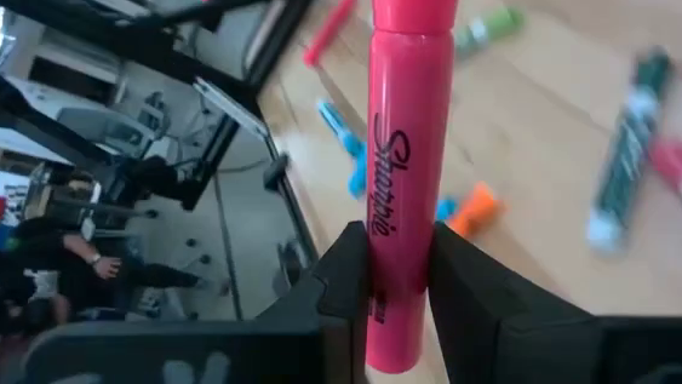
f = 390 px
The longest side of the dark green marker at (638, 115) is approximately 12.7cm.
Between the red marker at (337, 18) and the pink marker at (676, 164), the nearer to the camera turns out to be the pink marker.
